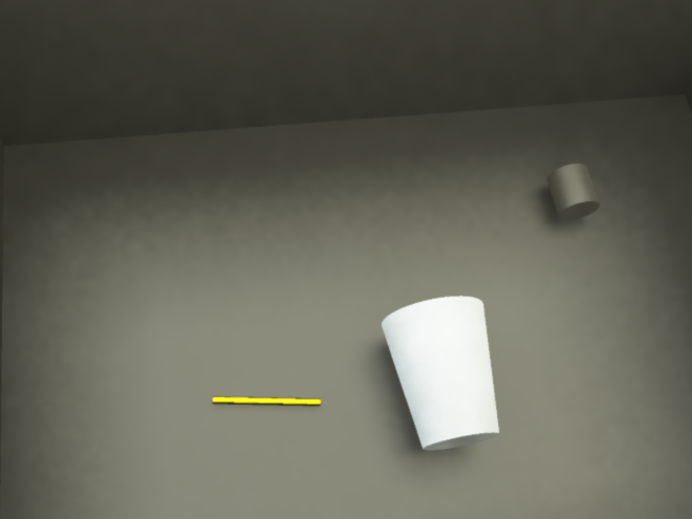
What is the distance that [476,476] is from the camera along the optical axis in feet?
1.671

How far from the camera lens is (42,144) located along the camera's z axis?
1.865 ft

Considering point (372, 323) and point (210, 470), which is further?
point (372, 323)

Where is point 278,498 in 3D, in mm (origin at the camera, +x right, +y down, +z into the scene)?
(-44, 155, 488)

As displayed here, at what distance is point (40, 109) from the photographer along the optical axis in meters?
0.531

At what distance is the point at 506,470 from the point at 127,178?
34.8 cm

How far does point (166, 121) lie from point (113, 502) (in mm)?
276

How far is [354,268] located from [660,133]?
0.995 ft

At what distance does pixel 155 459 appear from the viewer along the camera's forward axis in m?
0.488

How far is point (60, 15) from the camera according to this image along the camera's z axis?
451 mm

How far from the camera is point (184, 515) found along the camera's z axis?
477 millimetres

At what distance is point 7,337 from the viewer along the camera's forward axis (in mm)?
508

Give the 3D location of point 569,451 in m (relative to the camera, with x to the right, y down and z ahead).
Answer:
(0.156, 0.134, 0.524)

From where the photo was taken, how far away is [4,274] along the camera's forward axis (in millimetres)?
525

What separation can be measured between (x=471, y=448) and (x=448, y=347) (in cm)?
8.9
